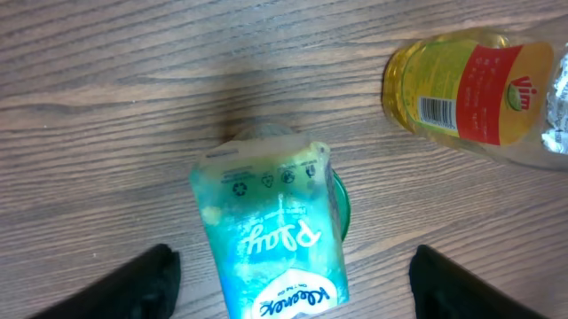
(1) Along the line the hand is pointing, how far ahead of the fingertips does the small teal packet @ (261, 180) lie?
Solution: Approx. 2.1 cm.
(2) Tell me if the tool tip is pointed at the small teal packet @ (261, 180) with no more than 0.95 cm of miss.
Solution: No.
